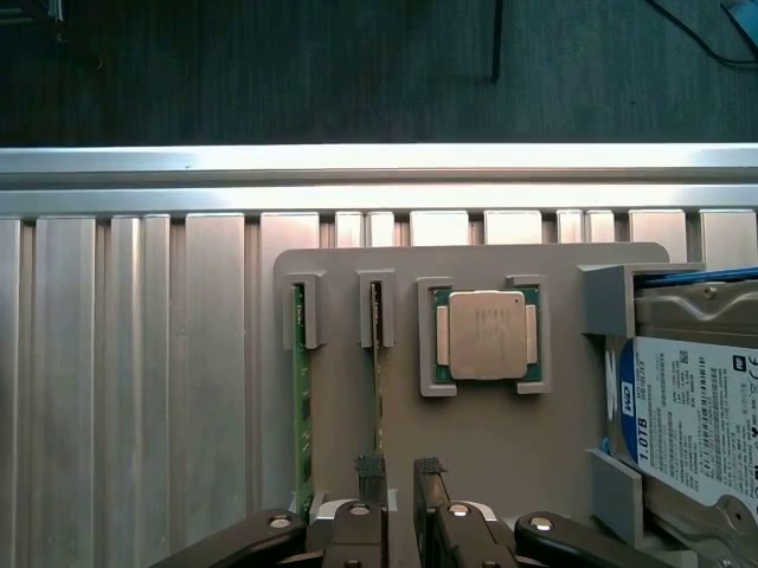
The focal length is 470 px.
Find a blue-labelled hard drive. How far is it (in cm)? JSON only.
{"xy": [699, 413], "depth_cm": 16.9}
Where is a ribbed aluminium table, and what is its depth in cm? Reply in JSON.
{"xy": [130, 389], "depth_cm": 24.4}
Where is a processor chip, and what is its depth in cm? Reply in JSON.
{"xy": [486, 335], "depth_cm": 22.7}
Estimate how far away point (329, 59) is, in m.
1.12
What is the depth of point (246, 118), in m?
1.10
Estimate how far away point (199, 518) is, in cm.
24.0
